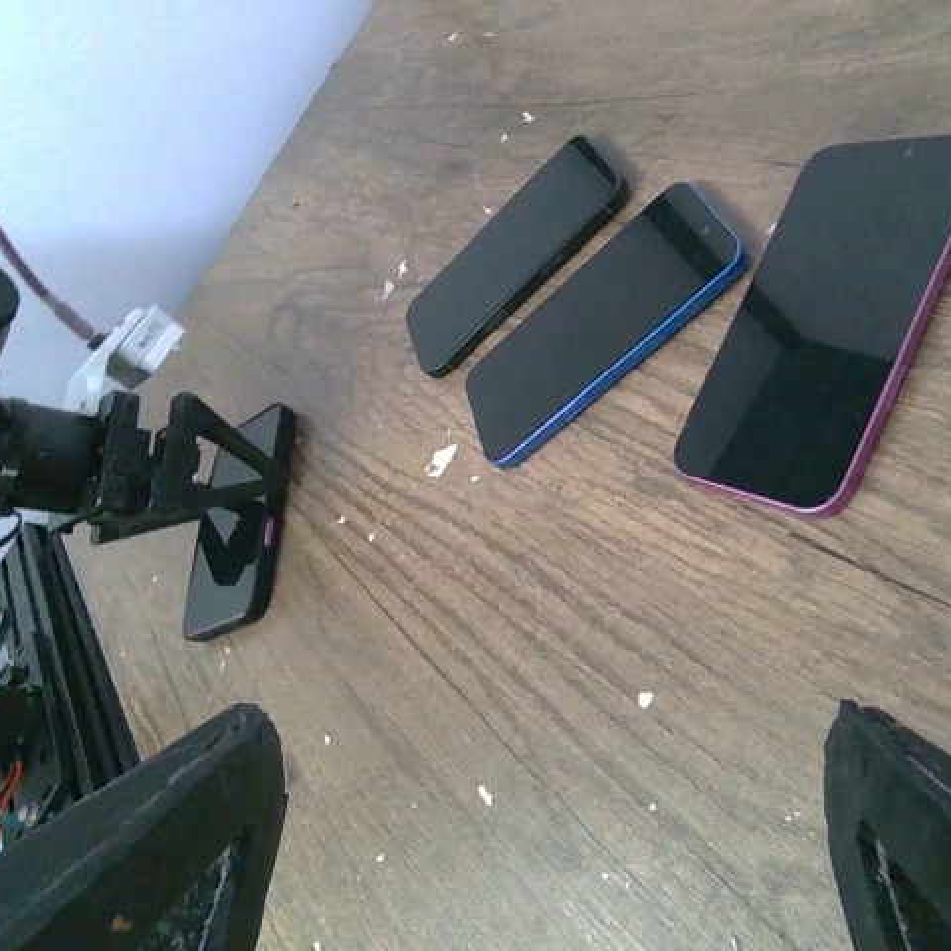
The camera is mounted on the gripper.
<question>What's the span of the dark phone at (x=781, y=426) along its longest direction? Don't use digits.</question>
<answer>one hundred forty-six millimetres</answer>
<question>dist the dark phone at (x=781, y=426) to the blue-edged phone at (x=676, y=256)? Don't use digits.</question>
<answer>one hundred four millimetres</answer>
